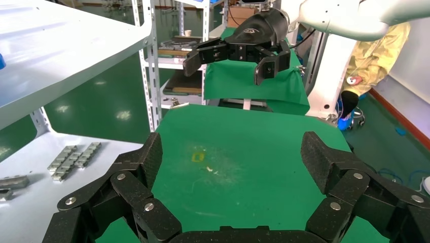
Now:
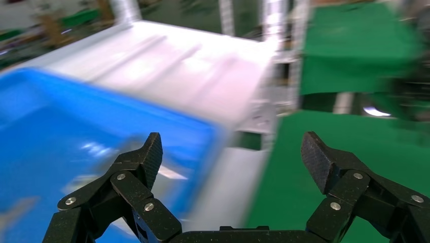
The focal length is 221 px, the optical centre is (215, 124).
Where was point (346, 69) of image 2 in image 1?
[243, 77]
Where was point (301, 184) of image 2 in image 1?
[173, 166]
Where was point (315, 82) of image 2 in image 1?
[219, 89]
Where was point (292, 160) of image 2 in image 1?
[170, 146]
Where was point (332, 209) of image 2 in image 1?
on the gripper
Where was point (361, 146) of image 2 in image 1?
[237, 133]
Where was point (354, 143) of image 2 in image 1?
[231, 130]
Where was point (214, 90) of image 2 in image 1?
[61, 57]
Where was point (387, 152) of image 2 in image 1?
[256, 137]
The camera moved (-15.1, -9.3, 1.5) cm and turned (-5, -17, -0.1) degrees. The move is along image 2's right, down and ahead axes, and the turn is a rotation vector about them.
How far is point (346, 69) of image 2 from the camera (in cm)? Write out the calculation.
Same point in image 1: (243, 77)
Lens distortion: small
Corrected for the turn = (243, 77) rotated by (5, 17, 0.1) degrees = (316, 51)
Shift in x = 316 - 346 = -30 px
Pixels from centre = 316 - 215 = 101 px
Depth = (focal length · move right - pixels from centre · move ahead) / shift = (221 · (-15.1) - 101 · 1.5) / (-30) = (-3337.1 - 151.5) / (-30) = -3488.6 / (-30) = 116.3 cm
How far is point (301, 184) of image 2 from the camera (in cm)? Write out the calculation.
Same point in image 1: (173, 166)
Lens distortion: small
Corrected for the turn = (173, 166) rotated by (5, 17, 0.1) degrees = (239, 146)
Shift in x = 239 - 301 = -62 px
Pixels from centre = 239 - 215 = 24 px
Depth = (focal length · move right - pixels from centre · move ahead) / shift = (221 · (-15.1) - 24 · 1.5) / (-62) = (-3337.1 - 36) / (-62) = -3373.1 / (-62) = 54.4 cm
